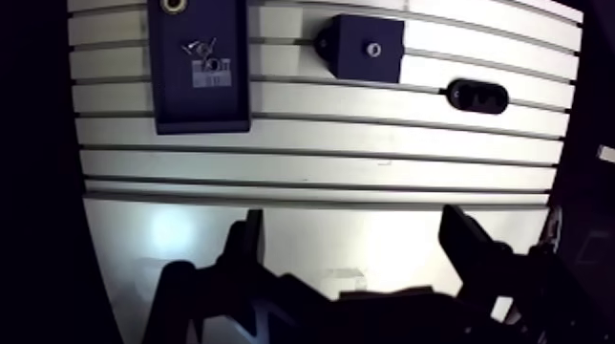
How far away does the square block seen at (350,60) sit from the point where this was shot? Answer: 39.4 cm.
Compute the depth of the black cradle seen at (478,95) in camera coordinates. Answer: 45.8 cm.
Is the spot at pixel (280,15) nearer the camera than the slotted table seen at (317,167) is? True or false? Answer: True.
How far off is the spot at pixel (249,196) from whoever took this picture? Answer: 52.8 cm.
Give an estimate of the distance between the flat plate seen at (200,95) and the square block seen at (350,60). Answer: 20.2 cm.
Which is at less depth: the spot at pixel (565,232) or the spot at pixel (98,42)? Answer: The spot at pixel (98,42).
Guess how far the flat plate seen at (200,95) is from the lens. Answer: 46.0 cm.
